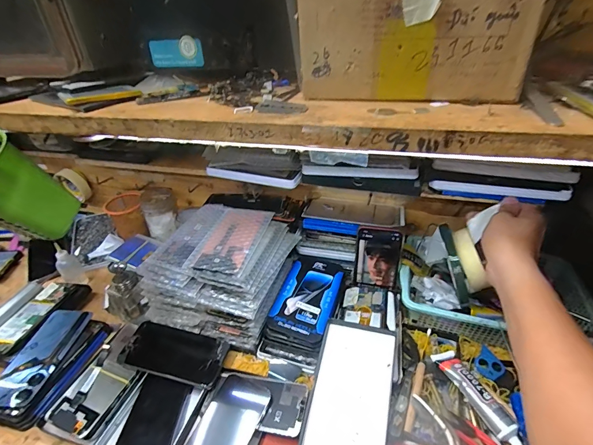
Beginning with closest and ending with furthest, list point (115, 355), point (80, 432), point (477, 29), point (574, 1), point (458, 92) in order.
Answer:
point (477, 29)
point (458, 92)
point (574, 1)
point (80, 432)
point (115, 355)

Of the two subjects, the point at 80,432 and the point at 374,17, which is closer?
the point at 374,17

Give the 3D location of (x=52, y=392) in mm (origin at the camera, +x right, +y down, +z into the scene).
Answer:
(-344, 239, 467)

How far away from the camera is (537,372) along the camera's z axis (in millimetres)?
288

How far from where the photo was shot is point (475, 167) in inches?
18.81

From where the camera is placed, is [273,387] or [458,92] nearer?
[458,92]

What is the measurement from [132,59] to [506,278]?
1.574ft

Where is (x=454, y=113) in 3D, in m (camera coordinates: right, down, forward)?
(0.114, -0.079, 0.239)

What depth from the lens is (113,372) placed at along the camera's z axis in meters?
0.480

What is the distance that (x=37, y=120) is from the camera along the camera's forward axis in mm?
301

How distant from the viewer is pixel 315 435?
41.3 cm

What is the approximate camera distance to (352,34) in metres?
0.248

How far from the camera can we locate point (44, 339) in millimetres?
527

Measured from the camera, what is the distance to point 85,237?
773 millimetres

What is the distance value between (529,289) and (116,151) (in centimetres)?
74.5

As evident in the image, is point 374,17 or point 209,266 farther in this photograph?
point 209,266

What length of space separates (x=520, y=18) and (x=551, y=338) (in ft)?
0.858

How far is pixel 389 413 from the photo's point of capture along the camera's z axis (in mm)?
421

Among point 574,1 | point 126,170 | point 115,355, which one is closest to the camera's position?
point 574,1

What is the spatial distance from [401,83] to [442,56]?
3.2cm

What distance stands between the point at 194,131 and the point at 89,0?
202mm

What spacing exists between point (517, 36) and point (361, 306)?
0.426 meters

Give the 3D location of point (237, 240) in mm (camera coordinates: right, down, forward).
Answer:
(-95, 29, 534)
